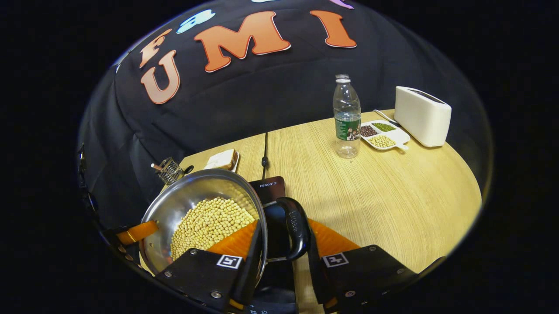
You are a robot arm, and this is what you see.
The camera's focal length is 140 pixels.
The nearer to the camera, of the spot at (392, 172) and the spot at (241, 57), is the spot at (392, 172).
The estimated depth of the spot at (261, 156) from the camera is 0.455 m.
The camera is separated from the spot at (250, 212) by 0.197 m.
Seen from the camera, the spot at (198, 89) lies at a depth of 0.448 m.
Along the camera's viewing axis, the spot at (188, 197) is 0.233 m out.
The spot at (380, 90) appears at a camera distance of 0.487 m.
